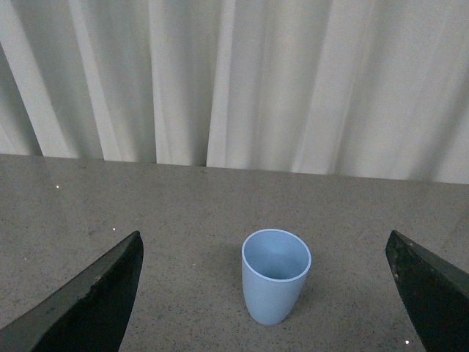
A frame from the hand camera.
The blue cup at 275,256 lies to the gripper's right.
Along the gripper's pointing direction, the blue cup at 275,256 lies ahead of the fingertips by 20 cm.
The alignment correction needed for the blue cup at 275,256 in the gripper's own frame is 5 cm to the right and 20 cm down.
